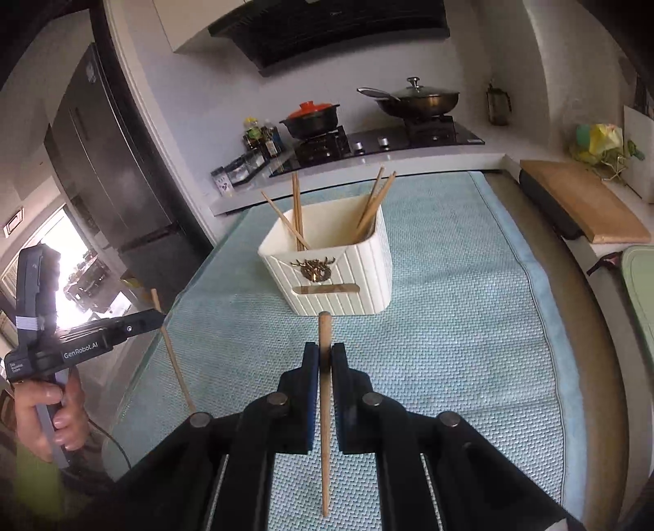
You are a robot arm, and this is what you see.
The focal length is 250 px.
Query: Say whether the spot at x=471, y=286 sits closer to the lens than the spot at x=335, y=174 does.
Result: Yes.
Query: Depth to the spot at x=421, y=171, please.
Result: 62 centimetres.
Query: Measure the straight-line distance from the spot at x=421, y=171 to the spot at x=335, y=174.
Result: About 25 centimetres apart.
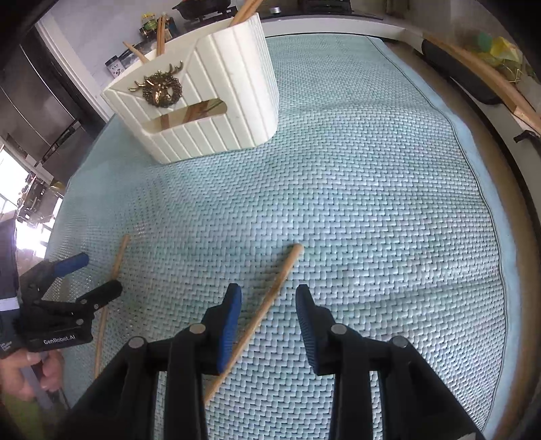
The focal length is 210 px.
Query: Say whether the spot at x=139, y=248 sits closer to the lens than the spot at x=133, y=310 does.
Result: No.
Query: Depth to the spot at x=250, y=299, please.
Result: 14 centimetres.
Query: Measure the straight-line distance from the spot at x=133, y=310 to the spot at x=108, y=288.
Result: About 3 centimetres apart.
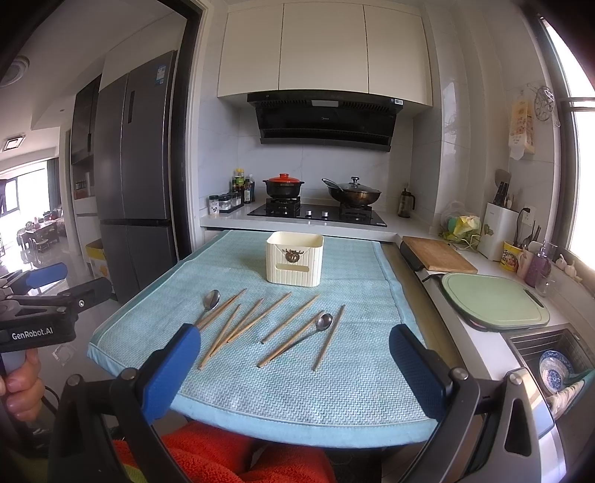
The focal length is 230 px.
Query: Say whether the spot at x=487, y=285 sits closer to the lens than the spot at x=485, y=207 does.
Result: Yes.
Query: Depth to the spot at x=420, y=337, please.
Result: 46 centimetres.
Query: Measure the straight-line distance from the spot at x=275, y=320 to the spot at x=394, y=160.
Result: About 143 centimetres apart.
